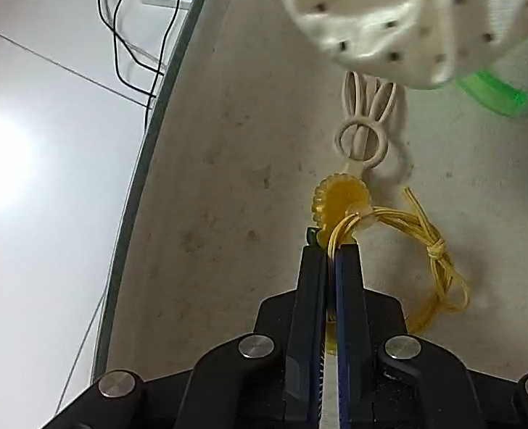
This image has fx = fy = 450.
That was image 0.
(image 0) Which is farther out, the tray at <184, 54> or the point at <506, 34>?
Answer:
tray at <184, 54>
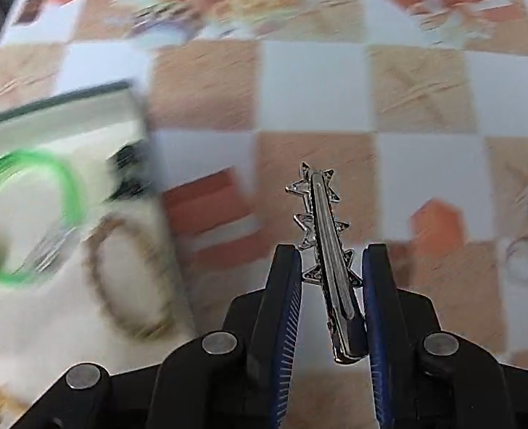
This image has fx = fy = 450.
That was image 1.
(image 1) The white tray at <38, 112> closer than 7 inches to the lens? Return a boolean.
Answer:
False
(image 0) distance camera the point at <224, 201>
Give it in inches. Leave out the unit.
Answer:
6.1
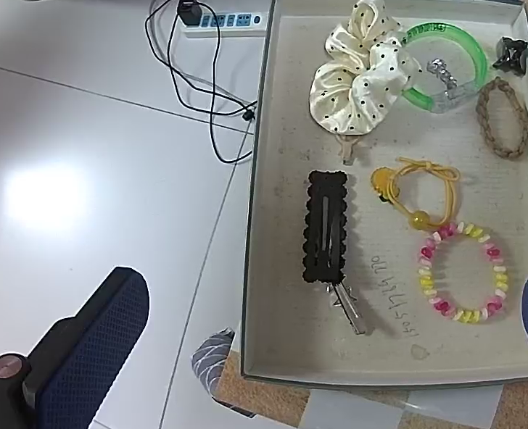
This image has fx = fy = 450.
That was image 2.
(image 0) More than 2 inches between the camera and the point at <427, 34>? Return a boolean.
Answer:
True
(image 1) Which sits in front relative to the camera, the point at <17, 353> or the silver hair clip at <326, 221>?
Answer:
silver hair clip at <326, 221>
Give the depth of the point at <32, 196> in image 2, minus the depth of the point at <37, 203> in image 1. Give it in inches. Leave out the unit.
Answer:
32.0
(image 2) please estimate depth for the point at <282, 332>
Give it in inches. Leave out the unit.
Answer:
12.1
